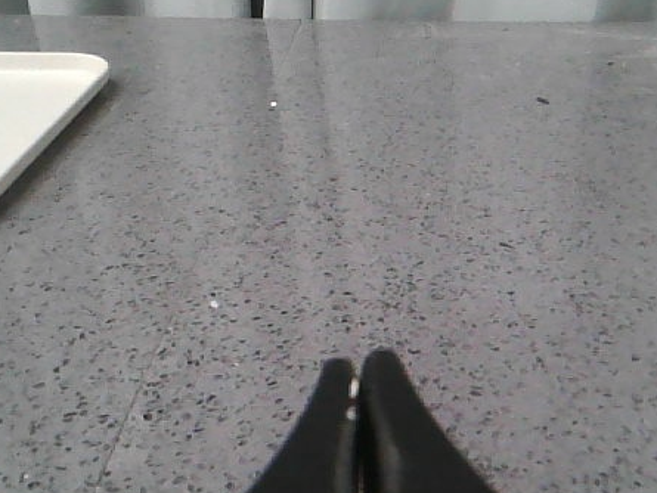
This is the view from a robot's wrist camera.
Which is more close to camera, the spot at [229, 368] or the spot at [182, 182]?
The spot at [229, 368]

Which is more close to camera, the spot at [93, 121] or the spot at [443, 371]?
The spot at [443, 371]

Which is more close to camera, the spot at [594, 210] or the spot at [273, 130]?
The spot at [594, 210]

